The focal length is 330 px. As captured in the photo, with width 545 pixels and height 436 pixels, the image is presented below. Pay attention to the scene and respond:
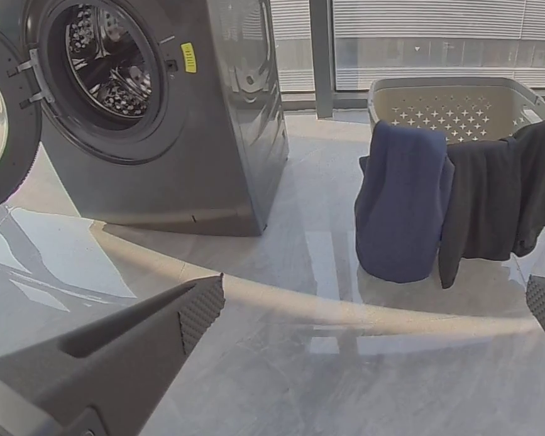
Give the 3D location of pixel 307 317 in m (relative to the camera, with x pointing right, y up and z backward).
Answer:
(0.066, -0.207, -0.698)

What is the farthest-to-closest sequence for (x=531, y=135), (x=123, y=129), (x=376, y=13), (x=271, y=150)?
(x=376, y=13) → (x=271, y=150) → (x=123, y=129) → (x=531, y=135)

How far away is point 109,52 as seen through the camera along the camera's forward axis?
742mm

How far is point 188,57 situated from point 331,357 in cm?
60.6

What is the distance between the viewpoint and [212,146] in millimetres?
677

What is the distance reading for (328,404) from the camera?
1.863 ft

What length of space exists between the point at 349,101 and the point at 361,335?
3.135 ft

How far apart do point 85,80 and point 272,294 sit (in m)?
0.694

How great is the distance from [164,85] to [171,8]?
0.158 metres

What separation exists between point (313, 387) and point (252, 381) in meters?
0.113

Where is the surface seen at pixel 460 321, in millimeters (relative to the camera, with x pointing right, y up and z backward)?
(357, -231, -601)

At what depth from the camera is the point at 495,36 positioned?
0.986 meters

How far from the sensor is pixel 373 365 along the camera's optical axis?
0.595 m

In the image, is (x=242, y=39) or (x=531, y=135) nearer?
(x=531, y=135)

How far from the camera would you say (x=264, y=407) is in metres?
0.588

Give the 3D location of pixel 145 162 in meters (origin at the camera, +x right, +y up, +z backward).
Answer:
(-0.295, 0.115, -0.761)

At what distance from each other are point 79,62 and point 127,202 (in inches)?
14.90

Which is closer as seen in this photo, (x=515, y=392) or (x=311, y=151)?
(x=515, y=392)

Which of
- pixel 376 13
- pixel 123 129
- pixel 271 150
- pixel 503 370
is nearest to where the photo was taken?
pixel 503 370

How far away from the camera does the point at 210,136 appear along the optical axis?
0.661m

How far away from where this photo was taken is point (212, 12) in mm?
483

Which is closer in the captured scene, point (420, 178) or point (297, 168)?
point (420, 178)

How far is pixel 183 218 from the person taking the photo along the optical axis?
873 mm
